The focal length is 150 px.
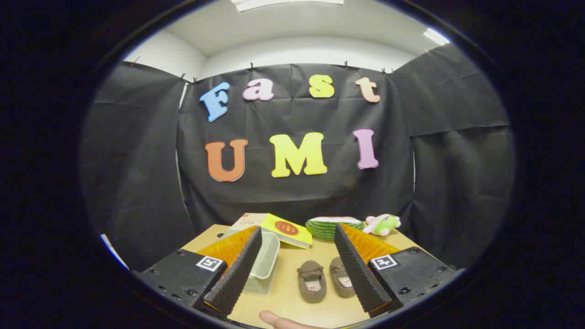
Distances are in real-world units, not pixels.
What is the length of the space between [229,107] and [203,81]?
57.7cm

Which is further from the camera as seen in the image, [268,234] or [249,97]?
[249,97]

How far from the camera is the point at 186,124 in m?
0.917

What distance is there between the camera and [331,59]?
95.7 centimetres

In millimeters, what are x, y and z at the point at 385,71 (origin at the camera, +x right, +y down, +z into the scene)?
(844, -1042, 899)

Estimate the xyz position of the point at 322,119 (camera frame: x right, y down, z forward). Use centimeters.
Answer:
(17.6, -36.0, 93.7)

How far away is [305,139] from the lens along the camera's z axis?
36.64 inches

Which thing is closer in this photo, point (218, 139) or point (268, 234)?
point (268, 234)

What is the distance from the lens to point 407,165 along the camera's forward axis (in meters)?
0.841

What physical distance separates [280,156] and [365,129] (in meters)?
0.621

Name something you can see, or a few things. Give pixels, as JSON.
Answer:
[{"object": "clear storage box", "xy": [265, 262]}, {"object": "counter", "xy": [292, 296]}]

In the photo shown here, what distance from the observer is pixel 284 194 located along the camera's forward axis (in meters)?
0.910

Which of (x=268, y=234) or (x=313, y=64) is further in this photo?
(x=313, y=64)

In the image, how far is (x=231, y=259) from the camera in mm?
74

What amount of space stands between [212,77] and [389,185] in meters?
1.813

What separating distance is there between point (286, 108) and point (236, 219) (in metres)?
0.951

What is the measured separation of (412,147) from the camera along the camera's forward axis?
0.846m

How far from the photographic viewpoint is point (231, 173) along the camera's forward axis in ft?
3.054
